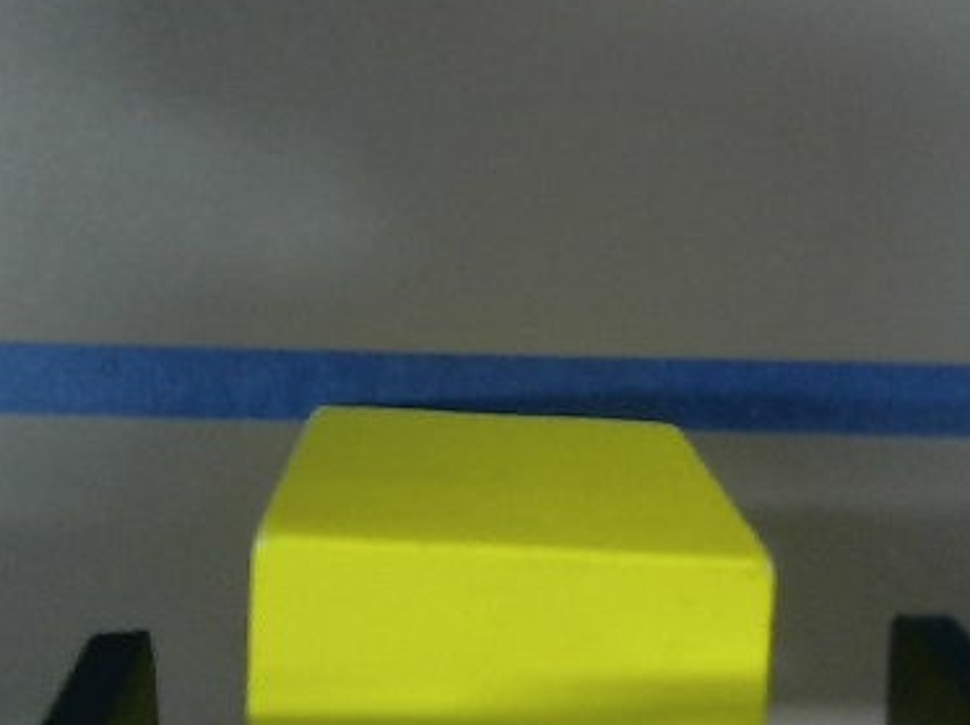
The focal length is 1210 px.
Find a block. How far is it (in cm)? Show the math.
Position in the image: (513, 611)
Edges: (250, 623), (768, 623)
Size in pixels = 768 - 250 = 518 px
Actual size: about 4.8 cm
Depth = focal length * actual size / size in pixels = 1210 * 4.8 / 518 = 11.2 cm
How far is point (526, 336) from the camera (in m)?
0.17
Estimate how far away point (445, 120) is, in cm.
16.4
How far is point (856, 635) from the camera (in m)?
0.17
